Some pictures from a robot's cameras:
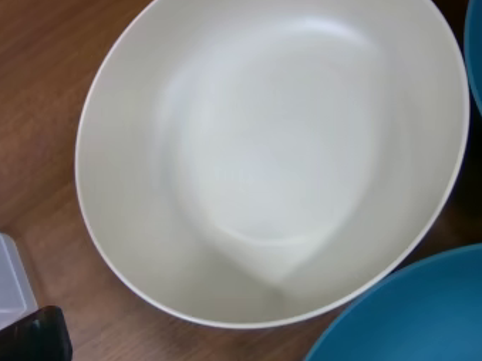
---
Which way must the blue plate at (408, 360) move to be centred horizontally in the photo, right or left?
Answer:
Left
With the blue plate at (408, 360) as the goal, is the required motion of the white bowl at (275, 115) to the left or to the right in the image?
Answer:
Right
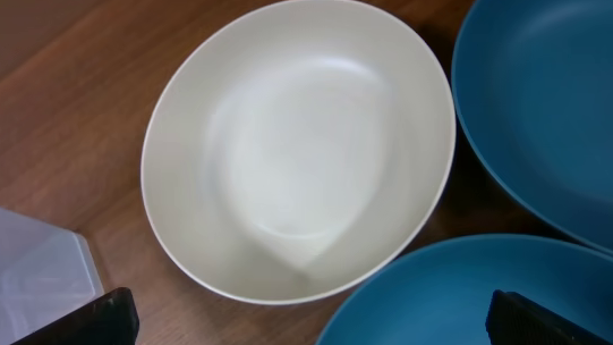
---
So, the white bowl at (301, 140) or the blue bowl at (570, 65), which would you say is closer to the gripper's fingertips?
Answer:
The white bowl
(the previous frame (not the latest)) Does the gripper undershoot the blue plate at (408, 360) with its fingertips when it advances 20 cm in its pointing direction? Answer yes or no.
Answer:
No
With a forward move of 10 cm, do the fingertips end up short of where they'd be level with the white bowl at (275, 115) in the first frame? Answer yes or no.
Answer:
Yes
